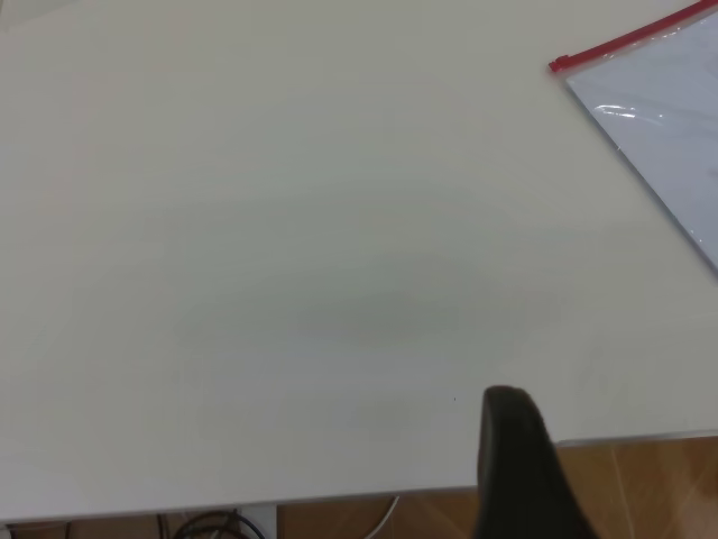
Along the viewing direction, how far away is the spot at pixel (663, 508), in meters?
It's roughly 1.342 m from the lens.
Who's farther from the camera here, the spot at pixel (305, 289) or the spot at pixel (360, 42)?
Farther: the spot at pixel (360, 42)
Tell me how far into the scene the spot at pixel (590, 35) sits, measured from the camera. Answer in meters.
The spot at pixel (590, 35) sits about 0.604 m away.
